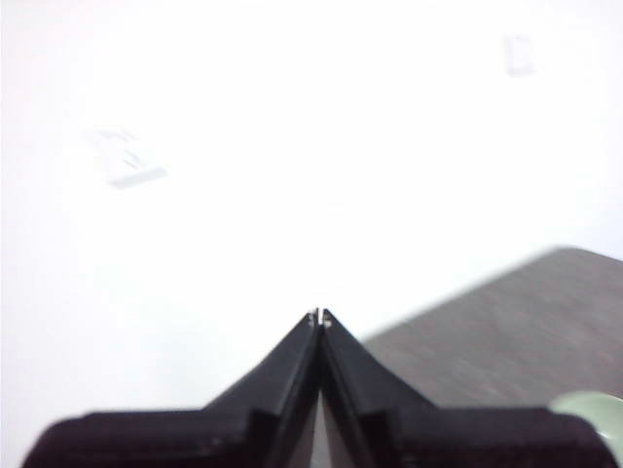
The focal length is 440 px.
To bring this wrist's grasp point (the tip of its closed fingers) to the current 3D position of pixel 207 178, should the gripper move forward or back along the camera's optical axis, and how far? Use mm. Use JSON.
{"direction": "forward", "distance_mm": 646}

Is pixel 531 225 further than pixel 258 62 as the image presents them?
Yes

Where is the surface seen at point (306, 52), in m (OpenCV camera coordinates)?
(-0.022, -0.326, 0.794)

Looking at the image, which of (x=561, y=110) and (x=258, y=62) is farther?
(x=561, y=110)

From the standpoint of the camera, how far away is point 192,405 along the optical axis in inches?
34.22

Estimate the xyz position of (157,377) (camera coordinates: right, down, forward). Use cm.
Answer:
(-29.9, 26.5, 82.2)

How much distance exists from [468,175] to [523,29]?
0.334 meters

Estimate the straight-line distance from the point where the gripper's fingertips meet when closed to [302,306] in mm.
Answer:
807

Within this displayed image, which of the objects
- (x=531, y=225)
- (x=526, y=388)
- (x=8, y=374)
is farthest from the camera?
(x=531, y=225)

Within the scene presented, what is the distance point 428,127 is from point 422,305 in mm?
417

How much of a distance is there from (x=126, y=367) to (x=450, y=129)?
2.619 ft

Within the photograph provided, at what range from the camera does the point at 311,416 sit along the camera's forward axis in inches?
4.71

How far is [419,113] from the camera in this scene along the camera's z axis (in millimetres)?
919

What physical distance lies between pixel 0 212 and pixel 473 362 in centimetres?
85.0

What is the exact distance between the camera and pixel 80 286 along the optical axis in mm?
723

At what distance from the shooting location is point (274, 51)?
76.9 cm

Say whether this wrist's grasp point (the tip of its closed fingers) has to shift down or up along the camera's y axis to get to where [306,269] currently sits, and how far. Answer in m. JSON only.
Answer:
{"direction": "down", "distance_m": 0.042}

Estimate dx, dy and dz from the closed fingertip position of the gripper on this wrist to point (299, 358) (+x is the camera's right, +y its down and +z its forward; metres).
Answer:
(-0.005, -0.002, -0.024)

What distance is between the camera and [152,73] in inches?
27.34

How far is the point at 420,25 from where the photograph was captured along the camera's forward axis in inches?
34.46

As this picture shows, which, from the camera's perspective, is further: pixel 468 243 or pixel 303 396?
pixel 468 243

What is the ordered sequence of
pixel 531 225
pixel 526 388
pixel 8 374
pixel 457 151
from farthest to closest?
pixel 531 225 > pixel 457 151 > pixel 526 388 > pixel 8 374

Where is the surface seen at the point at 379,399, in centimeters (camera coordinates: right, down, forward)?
(1.1, 3.0, 8.2)

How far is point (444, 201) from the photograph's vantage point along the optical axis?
100.3 centimetres

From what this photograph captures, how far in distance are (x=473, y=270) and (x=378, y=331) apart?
29.2 centimetres

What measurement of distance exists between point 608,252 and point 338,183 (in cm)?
90.7

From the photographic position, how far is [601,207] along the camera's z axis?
1246 millimetres
